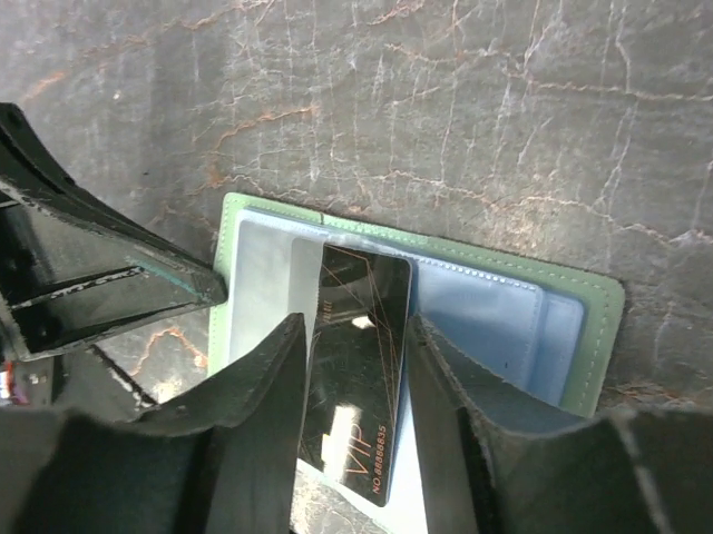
### Which is further off, the point at (429,175) or the point at (653,379)?
point at (429,175)

### Estimate the camera's range to the point at (228,235). (in centimeters) Number only.
20.8

### Compute the depth of the point at (380,86) in camera coordinates. (in centimeters) Number only.
16.3

### Next: depth of the point at (457,167) minus depth of the point at (471,513). (in centimeters) Number only.
8.3

### The point at (457,167) and the point at (228,235): distance? (in centimeters) Number only.
10.7

